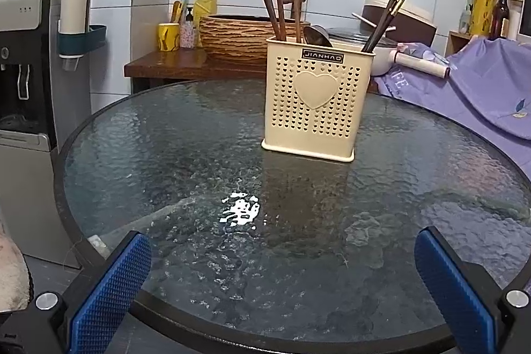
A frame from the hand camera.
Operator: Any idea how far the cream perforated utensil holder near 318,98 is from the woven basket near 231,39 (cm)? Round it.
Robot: ~62 cm
